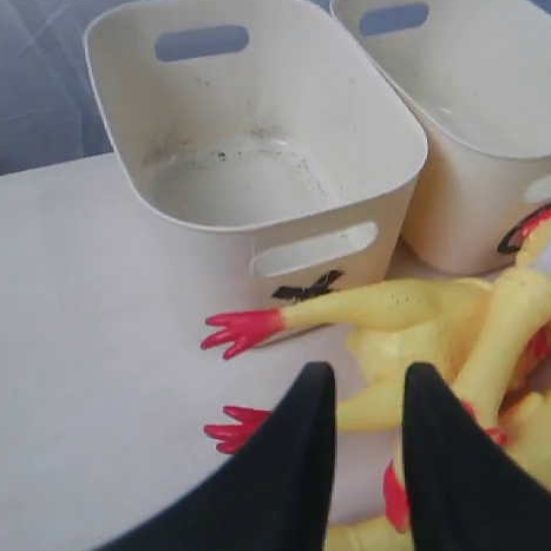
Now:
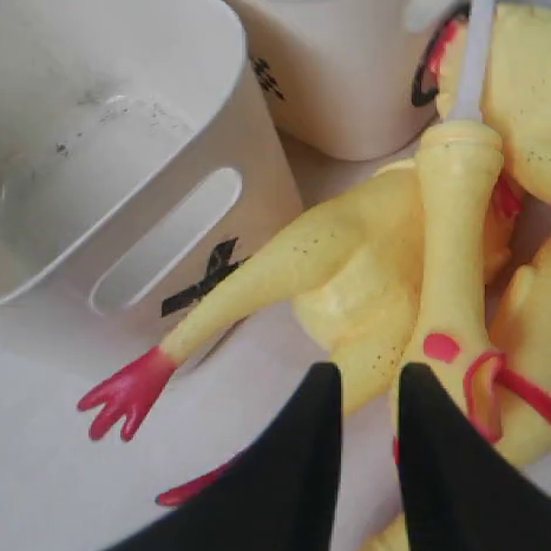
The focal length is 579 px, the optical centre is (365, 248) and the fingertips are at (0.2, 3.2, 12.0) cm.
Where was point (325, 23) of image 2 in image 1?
[476, 170]
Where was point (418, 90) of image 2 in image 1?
[505, 242]
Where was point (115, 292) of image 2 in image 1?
[265, 263]
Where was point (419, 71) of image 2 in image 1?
[513, 230]
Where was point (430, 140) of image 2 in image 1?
[510, 275]
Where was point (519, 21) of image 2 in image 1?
out of view
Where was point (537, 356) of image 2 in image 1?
[522, 455]
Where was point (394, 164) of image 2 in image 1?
[473, 280]
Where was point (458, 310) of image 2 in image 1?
[485, 393]
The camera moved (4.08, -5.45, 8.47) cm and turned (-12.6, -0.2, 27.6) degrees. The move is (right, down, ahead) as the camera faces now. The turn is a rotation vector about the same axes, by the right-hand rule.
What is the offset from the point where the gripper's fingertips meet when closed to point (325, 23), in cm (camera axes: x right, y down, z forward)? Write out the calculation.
Match in image 1: (476, 170)
Lens distortion: small
Corrected for the turn = (476, 170) rotated by (12.6, 0.2, -27.6) degrees = (402, -8)
Parallax in x = 402 − 325 = 77 px
Pixels from centre = 402 − 365 = 37 px
Depth = (focal length × move right − pixels from centre × move ahead) / parallax = (579 × 4.08 − 37 × 8.47) / 77 = (2362.32 − 313.39) / 77 = 2048.93 / 77 = 26.6 cm
Right of the camera = (x − centre x) × depth / focal length = (325 − 365) × 26.6 / 579 = -1.8 cm
Down from the camera = (y − centre y) × depth / focal length = (23 − 248) × 26.6 / 579 = -10.3 cm
Offset = (right, down, depth) − fingertips = (-1.8, -10.3, 26.6) − (0.2, 3.2, 12.0) = (-2.0, -13.5, 14.6) cm
Between the fingers? no
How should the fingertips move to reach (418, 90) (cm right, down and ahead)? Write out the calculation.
Match in image 1: (505, 242)
Lens distortion: small
Corrected for the turn = (505, 242) rotated by (12.6, 0.2, -27.6) degrees = (462, 49)
Parallax in x = 462 − 418 = 44 px
Pixels from centre = 462 − 365 = 97 px
Depth = (focal length × move right − pixels from centre × move ahead) / parallax = (579 × 4.08 − 97 × 8.47) / 44 = (2362.32 − 821.59) / 44 = 1540.73 / 44 = 35.0 cm
Right of the camera = (x − centre x) × depth / focal length = (418 − 365) × 35.0 / 579 = 3.2 cm
Down from the camera = (y − centre y) × depth / focal length = (90 − 248) × 35.0 / 579 = -9.6 cm
Offset = (right, down, depth) − fingertips = (3.2, -9.6, 35.0) − (0.2, 3.2, 12.0) = (3.0, -12.8, 23.0) cm
Between the fingers? no
